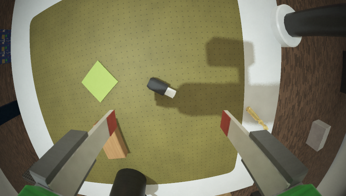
[request] how far ahead of the gripper tips is the plug near column 160, row 88 along its axis
[reply] I'd say 89 millimeters.
[request] How far to the left or right of where the gripper is pointing is the plug near column 160, row 88?
[reply] It's 11 millimeters left.
